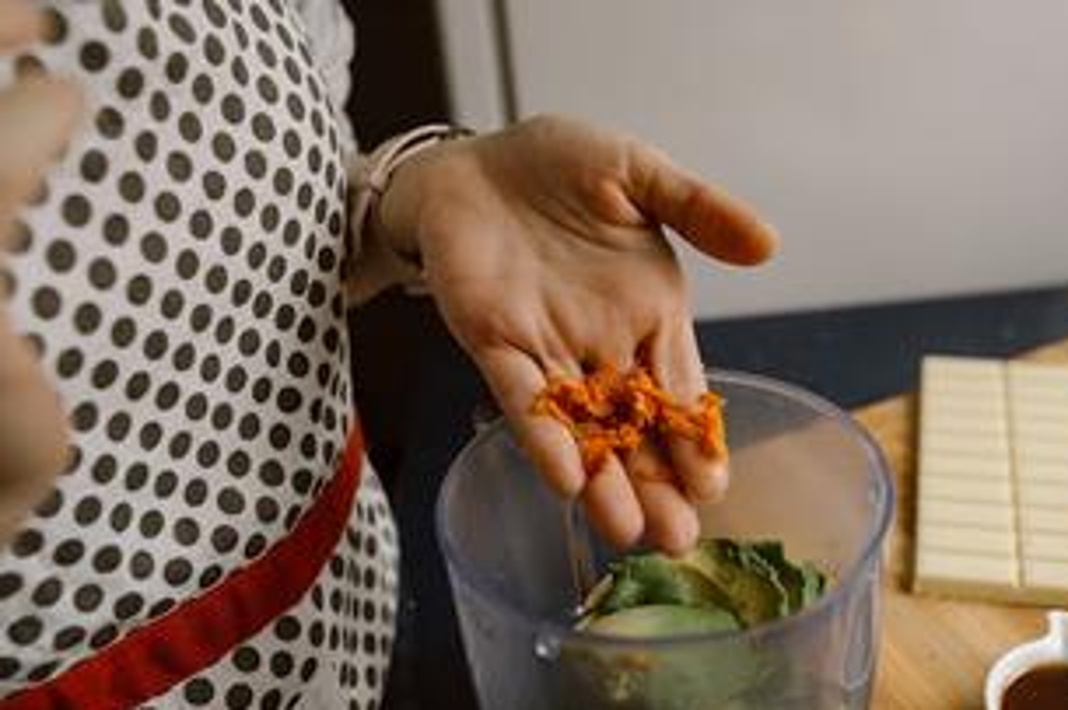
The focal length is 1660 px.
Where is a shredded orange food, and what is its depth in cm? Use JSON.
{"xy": [628, 414], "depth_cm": 51.2}
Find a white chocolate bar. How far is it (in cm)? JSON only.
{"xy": [1013, 487], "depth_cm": 64.5}
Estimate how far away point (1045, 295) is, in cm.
82.4
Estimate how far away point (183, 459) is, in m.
0.441
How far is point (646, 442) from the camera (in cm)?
51.1
